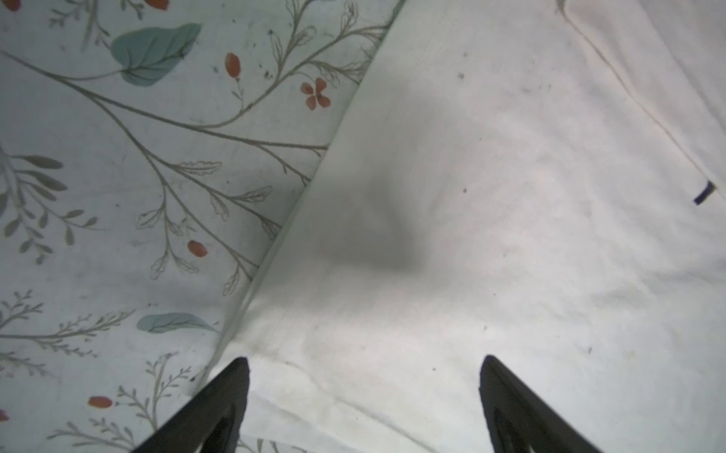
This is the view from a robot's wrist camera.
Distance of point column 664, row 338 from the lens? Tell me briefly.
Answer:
The distance between the lens and point column 664, row 338 is 0.167 metres.
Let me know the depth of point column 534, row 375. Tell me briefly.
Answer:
Looking through the camera, point column 534, row 375 is about 0.152 metres away.
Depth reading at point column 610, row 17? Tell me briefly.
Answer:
Point column 610, row 17 sits 0.123 metres from the camera.
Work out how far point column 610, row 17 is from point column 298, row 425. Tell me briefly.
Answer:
The distance separating point column 610, row 17 and point column 298, row 425 is roughly 0.246 metres.
